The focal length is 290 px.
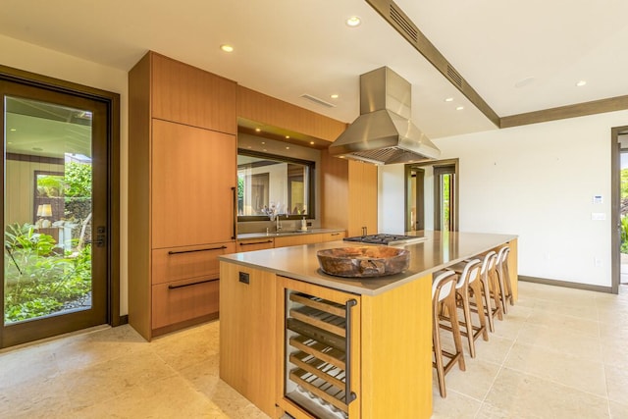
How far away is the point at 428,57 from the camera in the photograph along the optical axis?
2688 millimetres

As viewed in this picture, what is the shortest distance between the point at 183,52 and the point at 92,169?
4.89 ft

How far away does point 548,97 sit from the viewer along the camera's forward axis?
4086mm

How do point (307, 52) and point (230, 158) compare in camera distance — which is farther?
point (230, 158)

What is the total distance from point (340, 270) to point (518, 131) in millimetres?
5020

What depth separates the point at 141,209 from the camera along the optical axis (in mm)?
2809

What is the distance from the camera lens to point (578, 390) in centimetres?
195

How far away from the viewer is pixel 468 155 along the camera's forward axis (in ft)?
17.9

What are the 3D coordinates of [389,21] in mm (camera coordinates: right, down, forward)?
(551, -1382, 2162)

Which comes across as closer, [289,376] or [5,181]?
[289,376]

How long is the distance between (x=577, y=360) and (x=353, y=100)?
11.2 feet

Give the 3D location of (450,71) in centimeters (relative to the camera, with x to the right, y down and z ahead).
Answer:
(146, -147, 314)

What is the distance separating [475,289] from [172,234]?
2833 mm

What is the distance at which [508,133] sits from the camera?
5.01 meters

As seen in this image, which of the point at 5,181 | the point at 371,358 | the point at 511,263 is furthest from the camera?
the point at 511,263

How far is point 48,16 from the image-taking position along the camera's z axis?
2.22 metres

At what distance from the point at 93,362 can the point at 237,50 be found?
286cm

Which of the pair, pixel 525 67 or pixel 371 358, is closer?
pixel 371 358

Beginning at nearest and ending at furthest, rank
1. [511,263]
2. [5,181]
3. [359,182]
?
[5,181], [511,263], [359,182]

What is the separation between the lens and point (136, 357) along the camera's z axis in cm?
239

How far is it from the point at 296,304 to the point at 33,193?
8.98 feet

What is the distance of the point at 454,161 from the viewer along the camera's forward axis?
18.4ft

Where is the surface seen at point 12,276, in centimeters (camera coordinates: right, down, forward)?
(-265, 59, 259)
